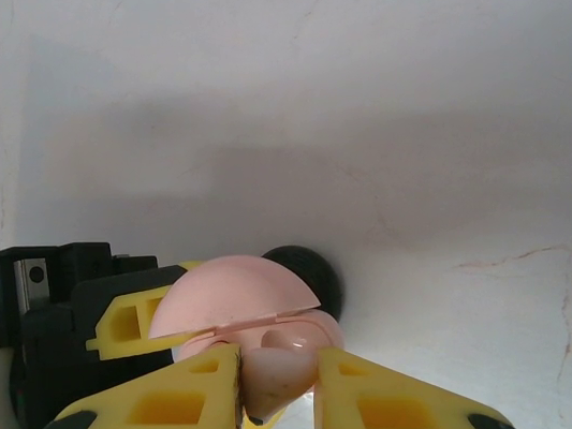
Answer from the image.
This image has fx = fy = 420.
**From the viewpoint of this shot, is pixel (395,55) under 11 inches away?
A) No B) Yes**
B) Yes

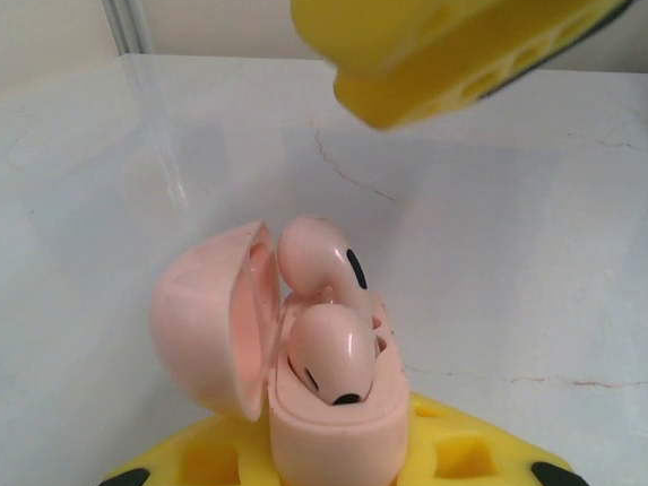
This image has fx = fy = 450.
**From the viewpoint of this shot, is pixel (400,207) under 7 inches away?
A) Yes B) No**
B) No

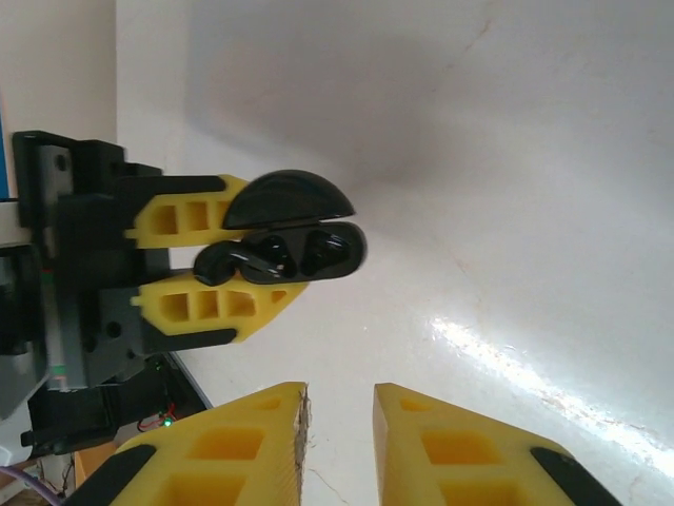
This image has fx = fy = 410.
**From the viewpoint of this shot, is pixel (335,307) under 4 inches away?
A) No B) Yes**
A) No

